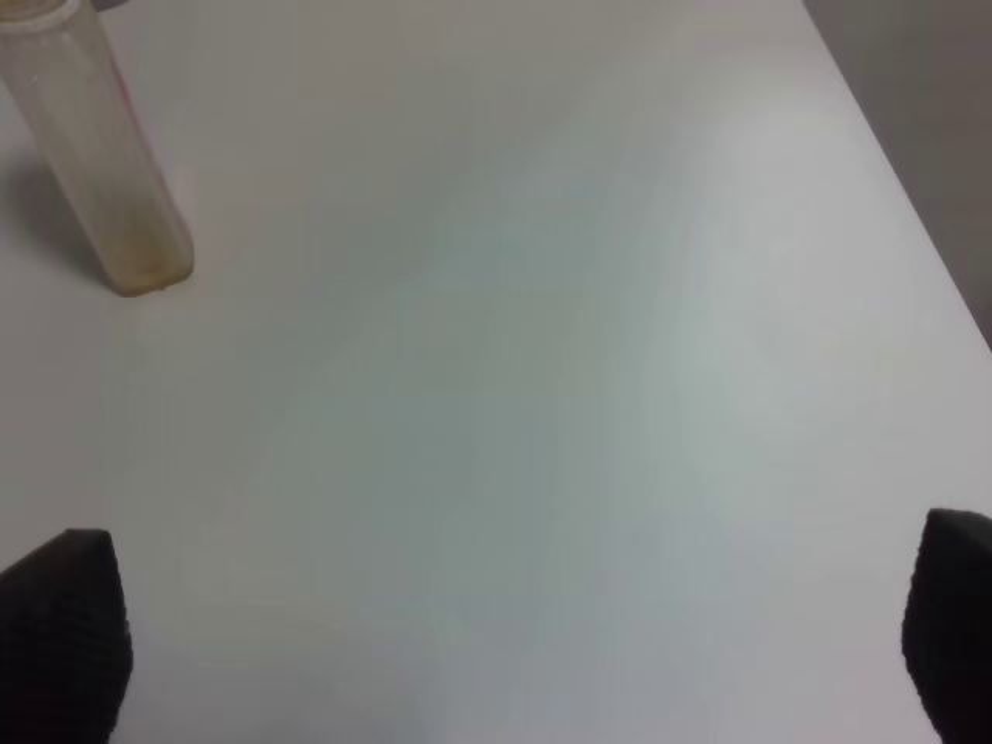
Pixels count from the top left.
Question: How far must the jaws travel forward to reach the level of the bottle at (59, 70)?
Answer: 282 mm

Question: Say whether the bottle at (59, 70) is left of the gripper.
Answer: yes

